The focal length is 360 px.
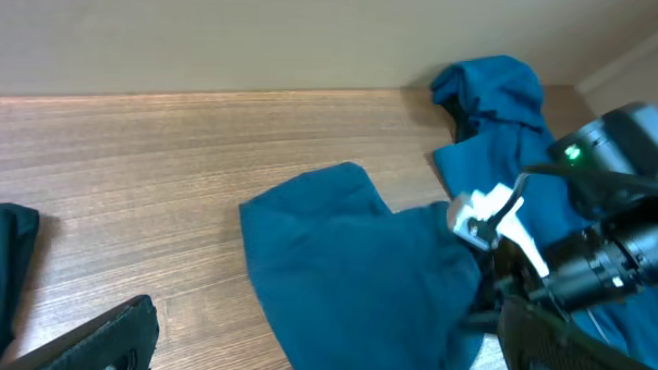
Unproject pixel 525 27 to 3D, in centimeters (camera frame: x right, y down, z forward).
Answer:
(33.5, -26.9, 59.7)

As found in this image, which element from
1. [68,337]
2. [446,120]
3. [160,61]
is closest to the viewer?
[68,337]

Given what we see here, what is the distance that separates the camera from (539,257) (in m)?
0.281

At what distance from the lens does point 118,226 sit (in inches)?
15.38

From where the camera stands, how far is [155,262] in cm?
38.4

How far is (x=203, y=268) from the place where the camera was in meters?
0.396

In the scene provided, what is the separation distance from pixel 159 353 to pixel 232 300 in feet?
0.275

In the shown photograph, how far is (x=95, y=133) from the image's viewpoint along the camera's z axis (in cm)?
43.5

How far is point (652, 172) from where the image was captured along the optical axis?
0.767 ft

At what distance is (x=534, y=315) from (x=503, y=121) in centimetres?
61.8

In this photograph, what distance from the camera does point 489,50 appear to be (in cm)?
62.7

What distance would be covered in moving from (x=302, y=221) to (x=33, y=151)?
31.9 centimetres

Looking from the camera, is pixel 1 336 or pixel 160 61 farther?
pixel 160 61

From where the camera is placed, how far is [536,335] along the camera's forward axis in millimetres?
78

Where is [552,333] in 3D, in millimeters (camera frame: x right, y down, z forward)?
(47, 31, 73)

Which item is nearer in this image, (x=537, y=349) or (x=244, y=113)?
(x=537, y=349)

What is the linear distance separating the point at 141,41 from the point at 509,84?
56.0cm

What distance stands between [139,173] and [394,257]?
0.337 metres

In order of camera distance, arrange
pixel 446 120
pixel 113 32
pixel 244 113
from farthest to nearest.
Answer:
1. pixel 446 120
2. pixel 244 113
3. pixel 113 32

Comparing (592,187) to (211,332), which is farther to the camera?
(211,332)

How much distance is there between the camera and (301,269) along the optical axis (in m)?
0.421

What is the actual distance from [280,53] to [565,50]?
0.591 metres

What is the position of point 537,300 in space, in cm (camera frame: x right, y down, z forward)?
(15.1, 8.4, 25.2)
